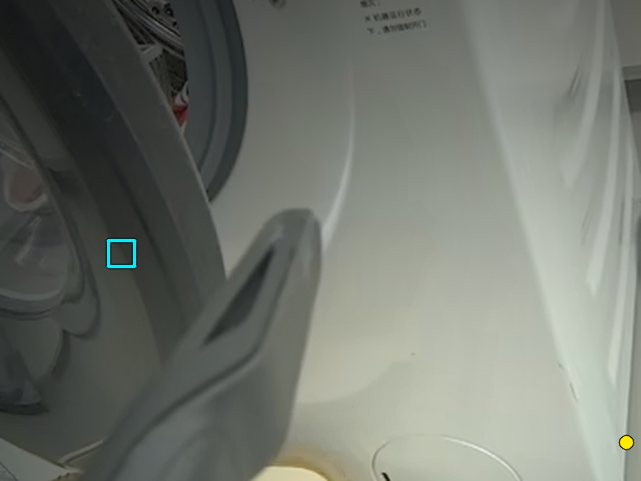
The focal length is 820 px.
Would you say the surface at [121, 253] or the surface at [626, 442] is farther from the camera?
the surface at [626, 442]
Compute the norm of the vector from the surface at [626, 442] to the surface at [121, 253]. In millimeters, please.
526 mm
